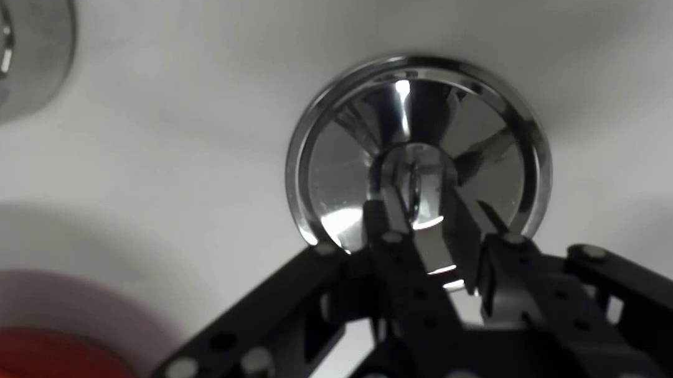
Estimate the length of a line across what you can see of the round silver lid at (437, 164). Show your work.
Real size ≈ 9.9 cm
Endpoints: (294, 132), (549, 189)
Apparent size = √((549 − 294)² + (189 − 132)²) = 261 px
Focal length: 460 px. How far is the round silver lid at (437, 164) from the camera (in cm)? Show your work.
Distance = focal length × real size / apparent size = 460 × 9.9 / 261 = 17.4 cm
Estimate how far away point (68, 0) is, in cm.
17.1
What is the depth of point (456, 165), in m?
0.170
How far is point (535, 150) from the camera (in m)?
0.168
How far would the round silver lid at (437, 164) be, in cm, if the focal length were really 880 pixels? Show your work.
Distance = focal length × real size / apparent size = 880 × 9.9 / 261 = 33.4 cm
